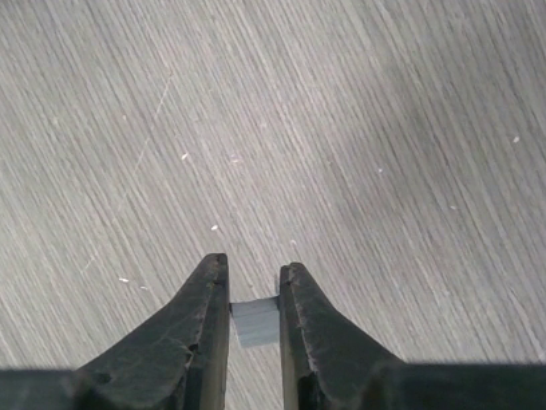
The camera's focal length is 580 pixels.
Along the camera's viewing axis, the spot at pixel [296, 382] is 7.7 cm out.
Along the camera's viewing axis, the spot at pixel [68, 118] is 26.6 cm out.
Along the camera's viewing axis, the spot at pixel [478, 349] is 24.6 cm out.
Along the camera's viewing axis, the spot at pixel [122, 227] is 27.4 cm out.
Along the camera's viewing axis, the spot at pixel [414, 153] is 23.2 cm out.
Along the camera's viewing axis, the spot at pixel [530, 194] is 22.5 cm out.
